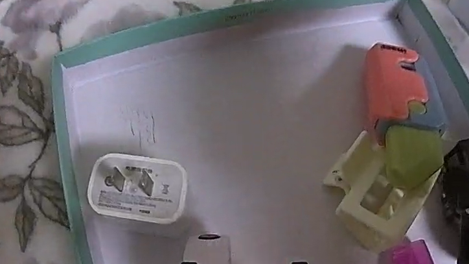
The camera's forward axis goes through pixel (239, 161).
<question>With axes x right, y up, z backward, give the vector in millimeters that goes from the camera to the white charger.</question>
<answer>(-43, -7, -164)</answer>
